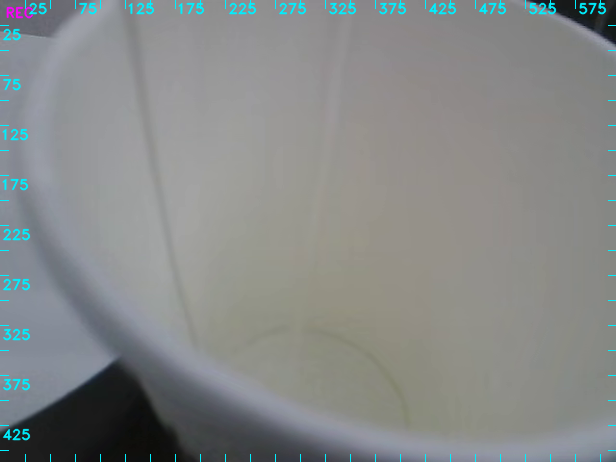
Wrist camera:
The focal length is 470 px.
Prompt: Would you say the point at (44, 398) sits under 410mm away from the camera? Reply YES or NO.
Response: YES

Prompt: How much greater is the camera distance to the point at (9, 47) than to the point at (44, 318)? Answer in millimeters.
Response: 215mm

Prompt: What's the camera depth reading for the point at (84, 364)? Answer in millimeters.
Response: 210mm

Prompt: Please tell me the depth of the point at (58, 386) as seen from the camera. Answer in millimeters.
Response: 200mm

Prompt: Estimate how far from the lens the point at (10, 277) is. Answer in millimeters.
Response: 241mm

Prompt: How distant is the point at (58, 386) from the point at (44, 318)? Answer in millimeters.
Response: 39mm

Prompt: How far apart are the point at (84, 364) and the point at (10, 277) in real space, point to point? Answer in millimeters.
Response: 69mm

